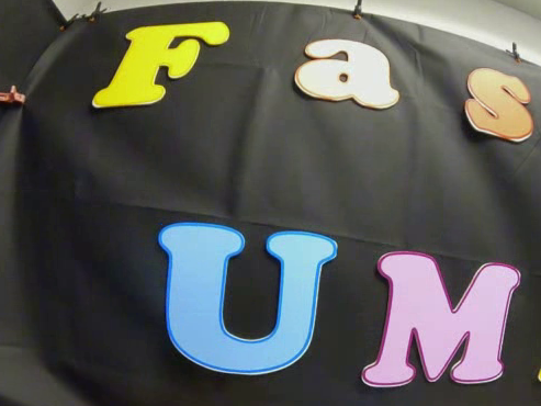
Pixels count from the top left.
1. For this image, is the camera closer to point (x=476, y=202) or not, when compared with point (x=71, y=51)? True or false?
true
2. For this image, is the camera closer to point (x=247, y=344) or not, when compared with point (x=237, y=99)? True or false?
true
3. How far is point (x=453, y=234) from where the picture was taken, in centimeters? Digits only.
67.8
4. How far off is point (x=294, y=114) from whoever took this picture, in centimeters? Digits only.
74.1
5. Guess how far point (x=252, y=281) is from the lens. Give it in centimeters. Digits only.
65.9
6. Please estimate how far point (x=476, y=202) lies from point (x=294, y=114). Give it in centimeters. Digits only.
44.9
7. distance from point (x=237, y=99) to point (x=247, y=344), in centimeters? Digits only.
57.5
